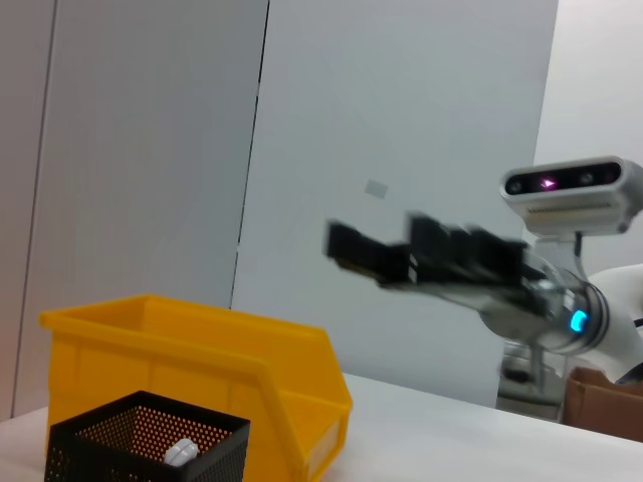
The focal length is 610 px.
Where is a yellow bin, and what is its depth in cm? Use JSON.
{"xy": [268, 372], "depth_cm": 40.9}
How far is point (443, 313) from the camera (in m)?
0.859
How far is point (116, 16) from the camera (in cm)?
60.8
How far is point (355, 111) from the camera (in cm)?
87.8
